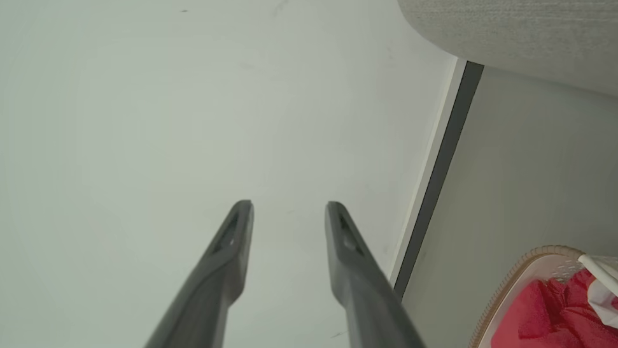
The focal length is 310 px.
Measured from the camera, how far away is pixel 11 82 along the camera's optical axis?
1.726 feet

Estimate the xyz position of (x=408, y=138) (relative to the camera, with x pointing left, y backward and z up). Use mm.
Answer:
(-220, -715, 80)

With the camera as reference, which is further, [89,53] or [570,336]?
[89,53]

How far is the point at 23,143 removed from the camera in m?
0.574

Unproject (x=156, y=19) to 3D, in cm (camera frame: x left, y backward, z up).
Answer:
(27.0, -53.1, 27.1)

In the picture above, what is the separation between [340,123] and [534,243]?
419 millimetres

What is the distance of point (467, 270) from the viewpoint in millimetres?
687

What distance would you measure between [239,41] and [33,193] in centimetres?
55.5

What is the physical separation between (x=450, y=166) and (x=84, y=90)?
0.806 metres

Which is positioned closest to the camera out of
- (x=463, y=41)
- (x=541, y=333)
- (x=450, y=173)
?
(x=463, y=41)

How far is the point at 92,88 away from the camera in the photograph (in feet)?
1.835

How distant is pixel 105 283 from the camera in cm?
75.0

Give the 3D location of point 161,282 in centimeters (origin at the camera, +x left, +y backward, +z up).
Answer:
(39.4, -77.5, -28.5)

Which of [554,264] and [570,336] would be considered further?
[554,264]

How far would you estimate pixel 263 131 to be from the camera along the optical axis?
2.132ft

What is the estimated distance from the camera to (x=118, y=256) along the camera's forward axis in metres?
0.723

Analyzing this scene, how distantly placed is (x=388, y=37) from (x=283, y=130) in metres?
0.273

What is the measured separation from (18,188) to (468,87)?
99.6 centimetres

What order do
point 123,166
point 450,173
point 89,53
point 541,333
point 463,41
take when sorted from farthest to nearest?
point 450,173 → point 123,166 → point 89,53 → point 541,333 → point 463,41

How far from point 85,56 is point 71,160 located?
0.721ft

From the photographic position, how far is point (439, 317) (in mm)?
769

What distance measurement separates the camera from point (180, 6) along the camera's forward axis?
1.737 feet

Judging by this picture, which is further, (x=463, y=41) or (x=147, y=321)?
(x=147, y=321)
